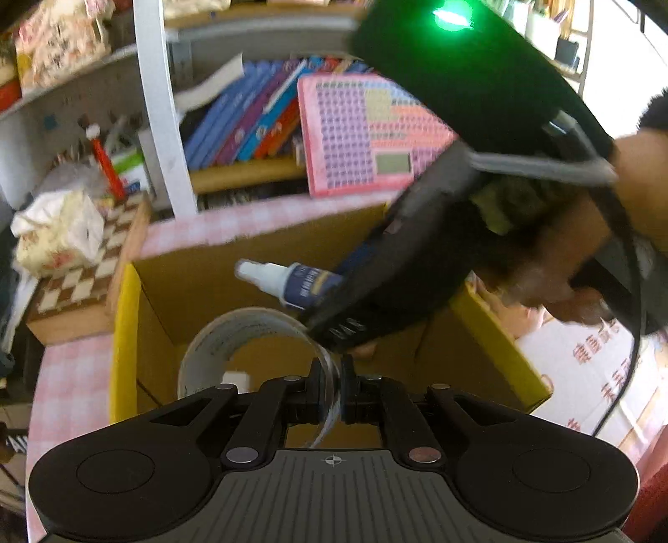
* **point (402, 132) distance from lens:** 51 centimeters
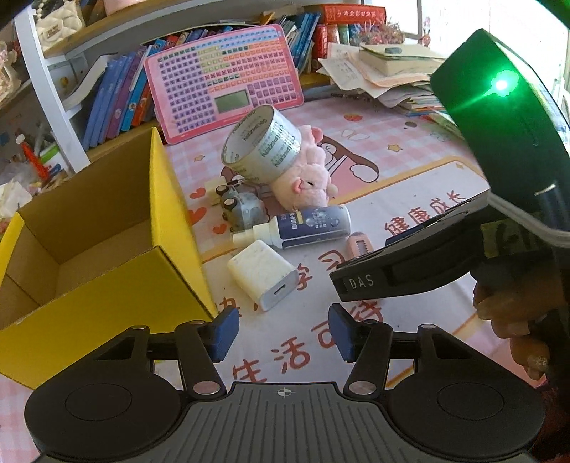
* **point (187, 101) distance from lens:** 47 centimeters
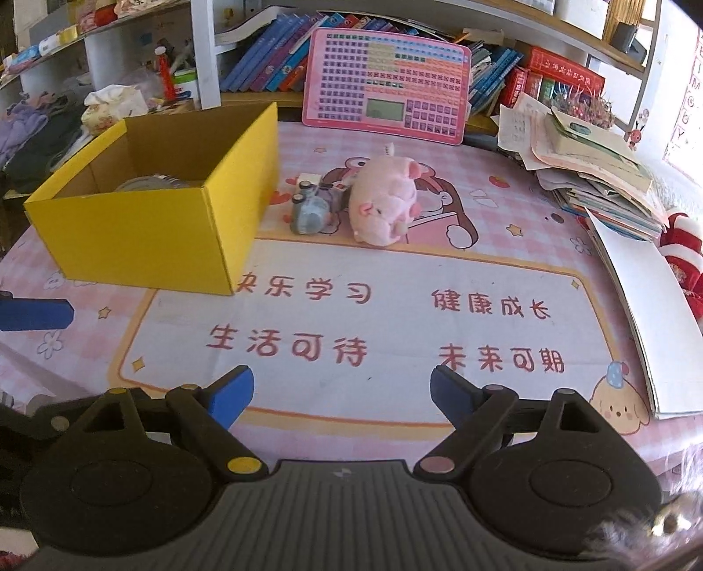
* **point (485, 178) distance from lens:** 49 centimeters
